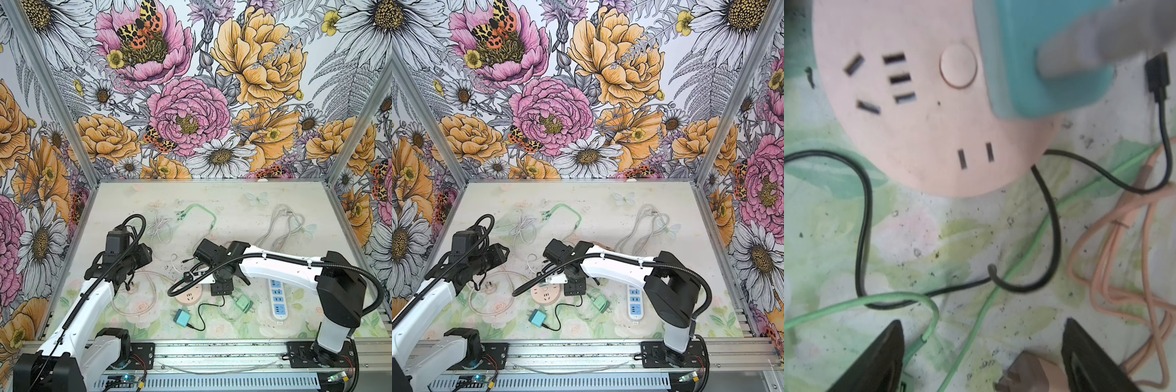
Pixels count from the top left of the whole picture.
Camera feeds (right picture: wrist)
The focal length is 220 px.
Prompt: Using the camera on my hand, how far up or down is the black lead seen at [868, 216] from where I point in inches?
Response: Up 1 in

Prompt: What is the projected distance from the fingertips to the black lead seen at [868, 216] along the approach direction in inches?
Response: About 2 in

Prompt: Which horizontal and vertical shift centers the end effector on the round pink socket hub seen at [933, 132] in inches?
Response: Left 1 in / up 3 in

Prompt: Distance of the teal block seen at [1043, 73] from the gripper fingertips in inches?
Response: About 4 in

